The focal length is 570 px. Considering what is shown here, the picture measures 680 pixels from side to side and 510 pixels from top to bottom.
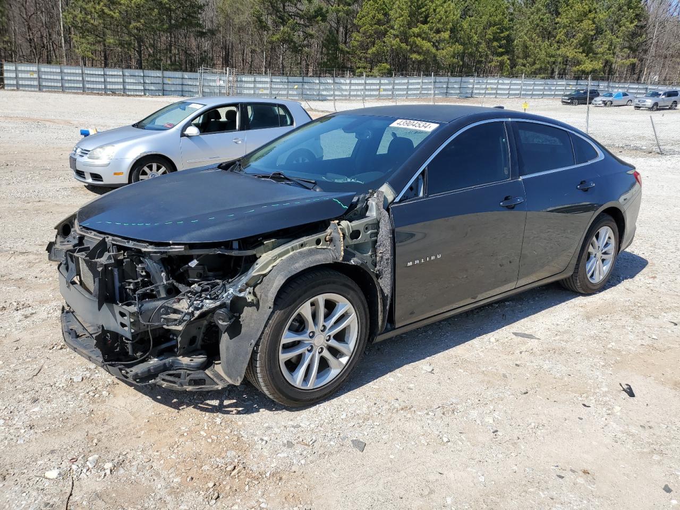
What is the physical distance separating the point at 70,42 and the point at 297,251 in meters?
72.1

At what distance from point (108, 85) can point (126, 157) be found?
120 feet

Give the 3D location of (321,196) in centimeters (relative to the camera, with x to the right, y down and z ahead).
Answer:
(-12, -36, 353)

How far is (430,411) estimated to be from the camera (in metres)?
3.48

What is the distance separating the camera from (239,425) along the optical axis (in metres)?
3.27

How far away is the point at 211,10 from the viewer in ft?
262

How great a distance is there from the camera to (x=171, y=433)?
10.4ft

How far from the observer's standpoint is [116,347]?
313 cm

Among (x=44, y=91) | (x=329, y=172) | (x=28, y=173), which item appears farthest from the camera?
(x=44, y=91)

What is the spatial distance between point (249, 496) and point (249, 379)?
0.69m

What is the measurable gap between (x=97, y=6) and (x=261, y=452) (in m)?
55.8

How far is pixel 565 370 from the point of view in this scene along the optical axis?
4059 mm

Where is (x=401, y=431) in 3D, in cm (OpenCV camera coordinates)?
(35, 102, 328)

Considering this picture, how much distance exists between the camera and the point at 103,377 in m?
3.71

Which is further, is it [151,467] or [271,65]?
[271,65]

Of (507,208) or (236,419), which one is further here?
(507,208)

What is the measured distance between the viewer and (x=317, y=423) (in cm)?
333

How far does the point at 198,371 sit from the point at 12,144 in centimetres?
1354

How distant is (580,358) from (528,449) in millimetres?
1343

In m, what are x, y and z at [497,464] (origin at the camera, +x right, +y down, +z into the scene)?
(0.84, 1.11, 3.03)

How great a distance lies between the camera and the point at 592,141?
532 cm

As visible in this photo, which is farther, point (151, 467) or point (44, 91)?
point (44, 91)

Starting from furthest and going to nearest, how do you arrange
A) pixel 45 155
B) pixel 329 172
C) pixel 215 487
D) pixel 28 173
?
pixel 45 155
pixel 28 173
pixel 329 172
pixel 215 487
